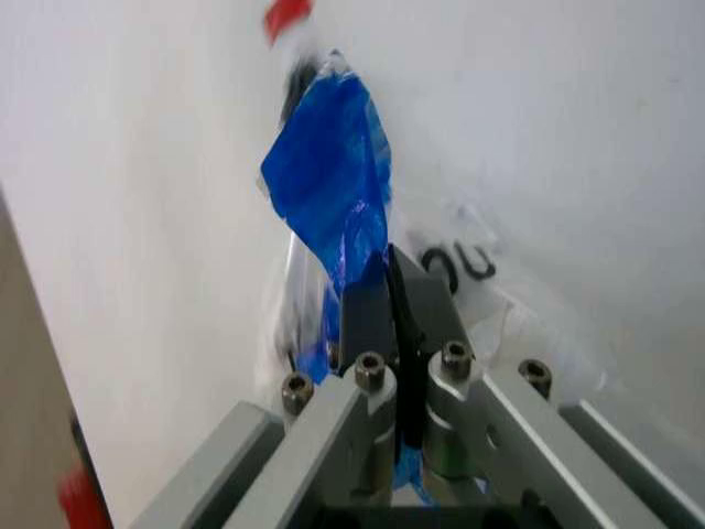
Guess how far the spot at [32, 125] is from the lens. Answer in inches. About 25.7 inches
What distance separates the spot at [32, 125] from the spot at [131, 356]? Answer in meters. About 0.381 meters
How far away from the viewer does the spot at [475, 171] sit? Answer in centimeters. About 28.8 centimeters
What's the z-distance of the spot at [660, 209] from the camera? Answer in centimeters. About 23.4 centimeters
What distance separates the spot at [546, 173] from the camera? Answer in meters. About 0.263 meters
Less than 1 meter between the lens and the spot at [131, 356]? Yes
